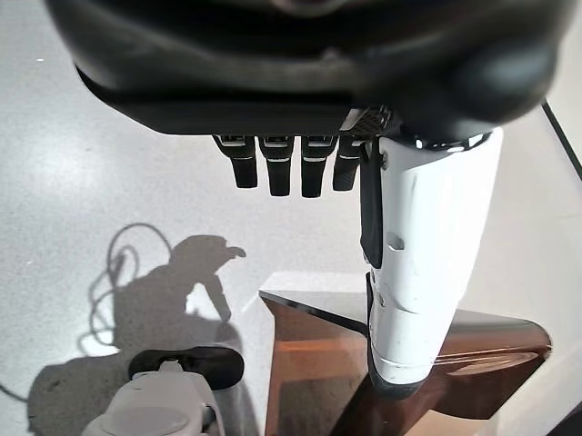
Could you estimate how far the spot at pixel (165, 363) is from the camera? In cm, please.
44.1 cm

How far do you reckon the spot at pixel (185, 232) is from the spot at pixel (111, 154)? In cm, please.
20.1 cm

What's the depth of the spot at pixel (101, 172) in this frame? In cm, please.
53.7 cm

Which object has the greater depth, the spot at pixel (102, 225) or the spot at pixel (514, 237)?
the spot at pixel (514, 237)

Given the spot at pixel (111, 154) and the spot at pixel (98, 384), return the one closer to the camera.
the spot at pixel (98, 384)

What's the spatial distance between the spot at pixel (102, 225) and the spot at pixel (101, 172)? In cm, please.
10.3 cm

